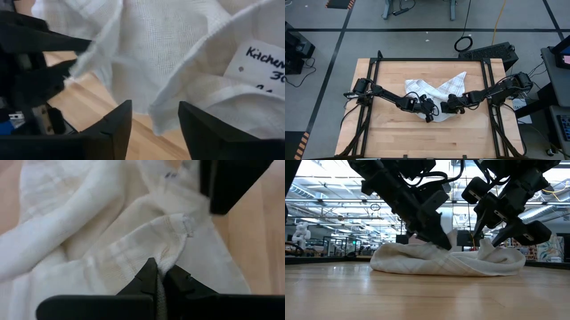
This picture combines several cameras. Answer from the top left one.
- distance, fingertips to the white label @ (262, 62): 0.083 metres
